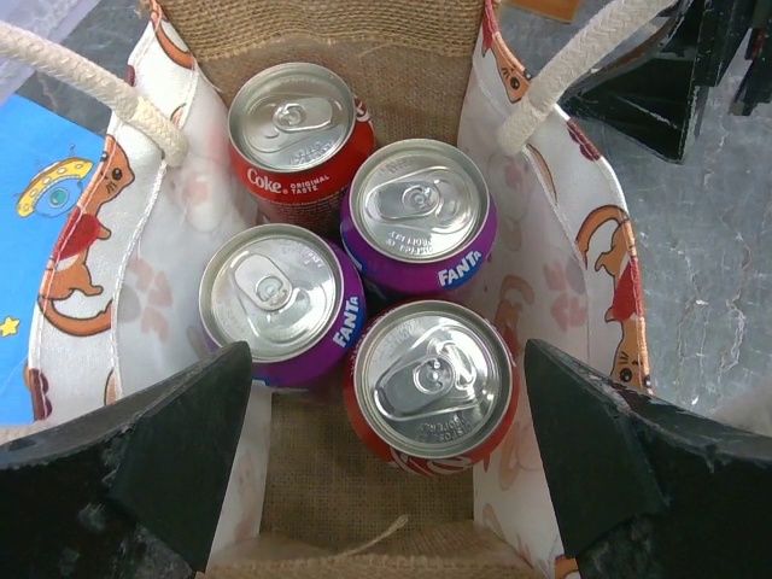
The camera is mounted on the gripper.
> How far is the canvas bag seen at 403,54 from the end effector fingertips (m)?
about 0.122m
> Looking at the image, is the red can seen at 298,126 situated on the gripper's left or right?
left
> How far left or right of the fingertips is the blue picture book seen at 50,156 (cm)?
left by 23.4cm
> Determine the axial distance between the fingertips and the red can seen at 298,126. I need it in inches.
about 3.8in
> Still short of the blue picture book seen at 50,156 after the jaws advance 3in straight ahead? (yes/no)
yes
